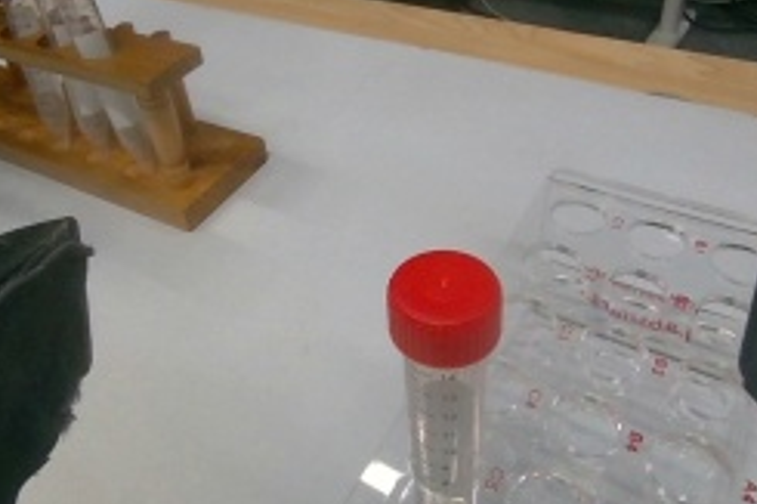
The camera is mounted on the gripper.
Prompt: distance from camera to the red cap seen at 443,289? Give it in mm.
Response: 121 millimetres or so.

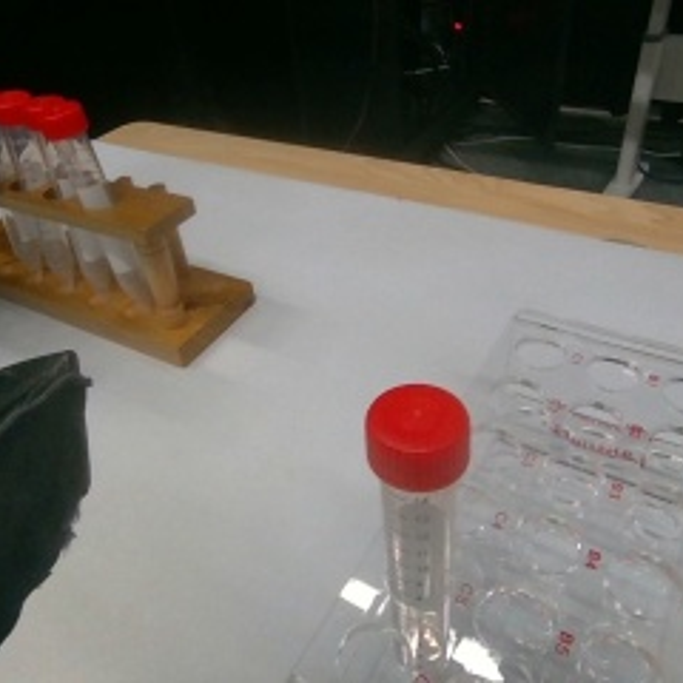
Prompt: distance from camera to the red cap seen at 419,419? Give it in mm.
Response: 122 millimetres or so.

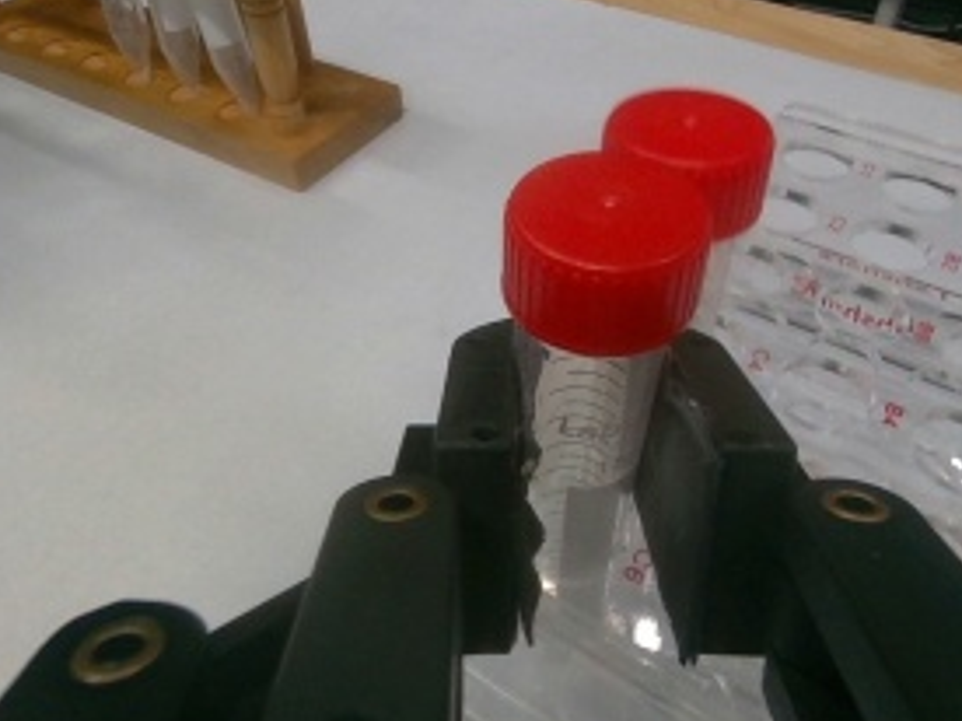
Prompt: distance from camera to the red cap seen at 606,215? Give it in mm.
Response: 62 millimetres or so.

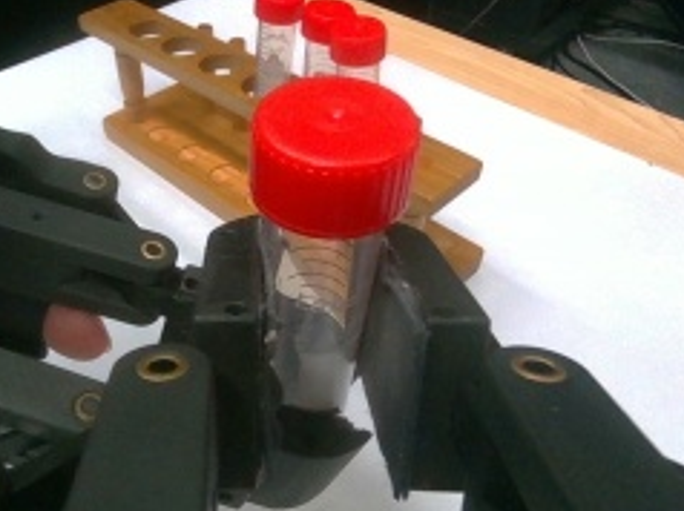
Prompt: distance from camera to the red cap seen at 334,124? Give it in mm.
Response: 61 millimetres or so.

